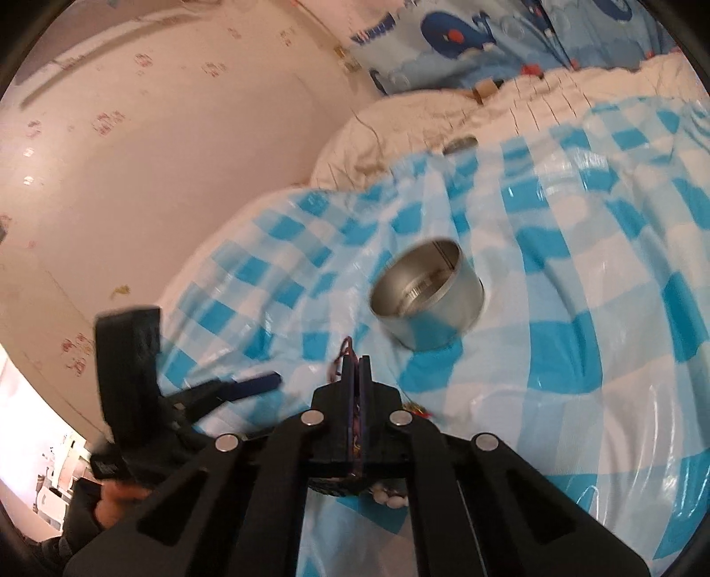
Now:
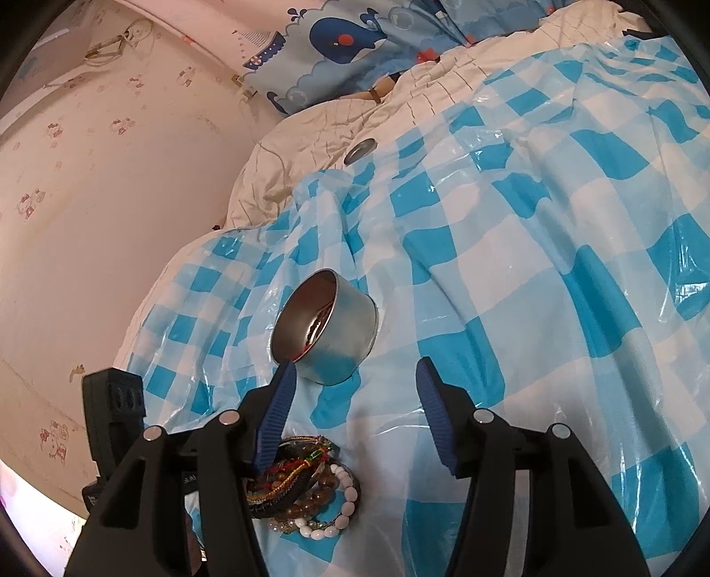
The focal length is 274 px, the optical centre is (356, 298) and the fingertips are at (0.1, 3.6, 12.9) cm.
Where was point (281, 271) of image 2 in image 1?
[379, 235]
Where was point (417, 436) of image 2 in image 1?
[523, 407]
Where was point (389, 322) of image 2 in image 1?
[503, 302]
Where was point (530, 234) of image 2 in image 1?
[634, 252]
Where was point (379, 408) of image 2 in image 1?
[486, 379]
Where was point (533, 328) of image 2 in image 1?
[633, 328]
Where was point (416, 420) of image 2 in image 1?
[525, 393]
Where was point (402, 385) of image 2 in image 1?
[514, 361]
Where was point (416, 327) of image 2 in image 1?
[528, 311]
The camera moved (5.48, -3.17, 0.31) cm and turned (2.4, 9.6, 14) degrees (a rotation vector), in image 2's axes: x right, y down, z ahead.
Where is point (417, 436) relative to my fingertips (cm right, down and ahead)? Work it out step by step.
Match in image 1: (523, 407)
Lens distortion: too large to triangulate
Depth ≈ 14.2 cm
Right of the camera ≈ 3.5 cm
Down from the camera ≈ 8.0 cm
From the fingertips = (right, down, depth) - fingertips = (3.5, 8.0, 14.2) - (0.1, 3.6, 12.9) = (3.4, 4.4, 1.3) cm
Between the fingers? no
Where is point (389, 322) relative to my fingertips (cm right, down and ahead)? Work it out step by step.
Match in image 1: (503, 302)
Lens distortion: too large to triangulate
Depth ≈ 21.5 cm
Right of the camera = (x - centre x) · depth / focal length = (389 - 356) · 21.5 / 274 = 2.6 cm
Down from the camera = (y - centre y) · depth / focal length = (322 - 298) · 21.5 / 274 = 1.9 cm
From the fingertips = (right, down, depth) - fingertips = (2.6, 1.9, 21.5) - (0.1, 3.6, 12.9) = (2.5, -1.7, 8.6) cm
Between the fingers? no
